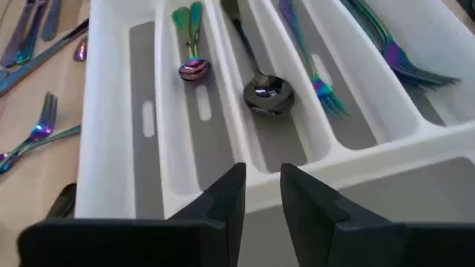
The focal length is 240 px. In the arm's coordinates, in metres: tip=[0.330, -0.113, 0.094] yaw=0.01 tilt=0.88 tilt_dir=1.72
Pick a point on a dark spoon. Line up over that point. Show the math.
Dark spoon: at (268, 93)
Where the gripper would land: (272, 217)
Error right in the picture ≈ 0.004 m
Error up in the picture ≈ 0.104 m
Picture right, in the arm's axes = (cos(yaw), sin(yaw)) = (cos(0.01), sin(0.01)) = (1.000, 0.010)
Picture up, in the arm's axes = (-sin(yaw), cos(yaw)) = (-0.010, 1.000)
Move = error right * picture right + error up * picture up = 0.004 * (1.000, 0.010) + 0.104 * (-0.010, 1.000) = (0.003, 0.104) m
Target = tip + move = (0.330, -0.113) + (0.003, 0.104) = (0.333, -0.009) m
Distance to move = sqrt(0.003^2 + 0.104^2) = 0.104 m
Lined up already (within 0.02 m)? 0.104 >= 0.02, so no
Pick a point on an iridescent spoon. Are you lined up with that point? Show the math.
Iridescent spoon: at (195, 68)
Where the gripper would land: (272, 217)
Error right in the picture ≈ -0.070 m
Error up in the picture ≈ 0.150 m
Picture right, in the arm's axes = (cos(yaw), sin(yaw)) = (cos(0.01), sin(0.01)) = (1.000, 0.010)
Picture up, in the arm's axes = (-sin(yaw), cos(yaw)) = (-0.010, 1.000)
Move = error right * picture right + error up * picture up = -0.070 * (1.000, 0.010) + 0.150 * (-0.010, 1.000) = (-0.072, 0.149) m
Target = tip + move = (0.330, -0.113) + (-0.072, 0.149) = (0.258, 0.036) m
Distance to move = sqrt((-0.072)^2 + 0.149^2) = 0.165 m
Lined up (within 0.02 m)? 0.165 >= 0.02, so no
